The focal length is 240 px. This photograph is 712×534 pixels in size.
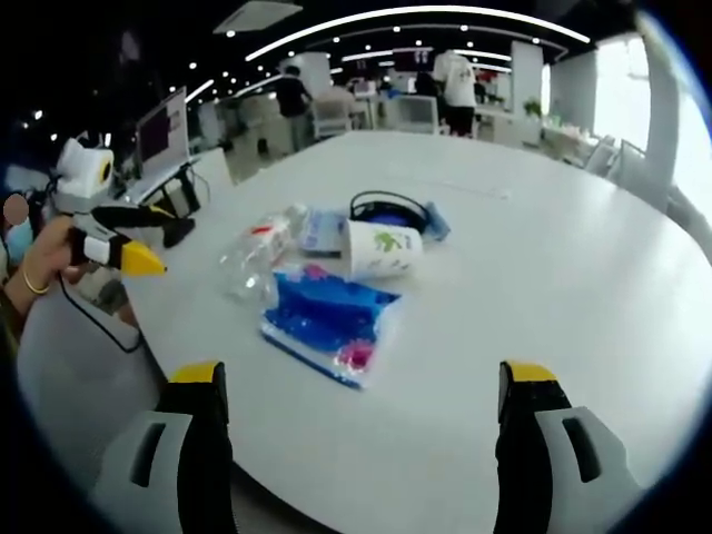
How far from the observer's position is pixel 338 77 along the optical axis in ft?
8.85

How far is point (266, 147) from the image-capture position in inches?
147.95

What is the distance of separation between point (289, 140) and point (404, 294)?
3.96 meters

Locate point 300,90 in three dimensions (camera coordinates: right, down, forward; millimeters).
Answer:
(-842, -2437, 2603)

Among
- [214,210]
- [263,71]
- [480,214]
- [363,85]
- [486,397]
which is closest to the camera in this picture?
[486,397]

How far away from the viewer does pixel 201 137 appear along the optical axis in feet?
10.35

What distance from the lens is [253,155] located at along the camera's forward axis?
3.84 meters

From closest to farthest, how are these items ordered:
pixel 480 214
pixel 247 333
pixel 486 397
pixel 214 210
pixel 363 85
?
1. pixel 486 397
2. pixel 247 333
3. pixel 480 214
4. pixel 214 210
5. pixel 363 85

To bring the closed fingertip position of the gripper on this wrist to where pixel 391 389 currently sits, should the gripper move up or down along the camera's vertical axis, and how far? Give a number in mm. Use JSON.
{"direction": "down", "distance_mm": 52}

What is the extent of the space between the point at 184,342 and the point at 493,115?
322.9 centimetres

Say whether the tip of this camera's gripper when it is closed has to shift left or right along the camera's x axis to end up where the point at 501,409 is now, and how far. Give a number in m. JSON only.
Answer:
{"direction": "right", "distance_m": 0.045}

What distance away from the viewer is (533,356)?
0.572 feet

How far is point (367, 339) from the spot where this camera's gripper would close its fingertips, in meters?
0.08

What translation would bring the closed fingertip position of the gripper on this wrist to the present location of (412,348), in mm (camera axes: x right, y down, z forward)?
(37, 25, 80)

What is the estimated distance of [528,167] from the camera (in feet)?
1.91

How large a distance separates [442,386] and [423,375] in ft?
0.07

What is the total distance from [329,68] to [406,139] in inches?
125.27

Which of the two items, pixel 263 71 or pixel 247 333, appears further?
pixel 263 71

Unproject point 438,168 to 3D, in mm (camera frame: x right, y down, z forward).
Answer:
(206, -249, 563)

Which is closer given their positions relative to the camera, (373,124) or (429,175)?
(429,175)

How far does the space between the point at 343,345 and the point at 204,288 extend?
24.0 cm

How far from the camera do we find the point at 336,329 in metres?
0.22

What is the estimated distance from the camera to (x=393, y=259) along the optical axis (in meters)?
0.25

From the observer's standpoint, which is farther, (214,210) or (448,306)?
(214,210)

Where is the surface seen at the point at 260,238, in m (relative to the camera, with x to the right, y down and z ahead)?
(-0.131, -0.032, 0.290)

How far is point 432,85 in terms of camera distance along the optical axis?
1.88 metres

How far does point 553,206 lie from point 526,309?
1.137 feet
